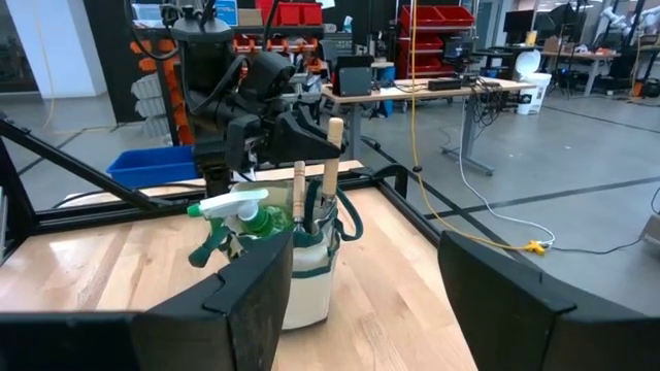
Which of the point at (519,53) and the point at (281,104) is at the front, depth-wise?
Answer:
the point at (281,104)
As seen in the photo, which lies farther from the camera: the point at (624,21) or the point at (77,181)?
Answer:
the point at (624,21)
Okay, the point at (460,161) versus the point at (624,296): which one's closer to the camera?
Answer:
the point at (624,296)
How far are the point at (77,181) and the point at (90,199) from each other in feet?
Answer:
roughly 8.4 ft
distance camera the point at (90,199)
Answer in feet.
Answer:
roughly 2.4 ft
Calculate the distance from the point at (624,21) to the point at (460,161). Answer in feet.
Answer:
roughly 15.8 ft
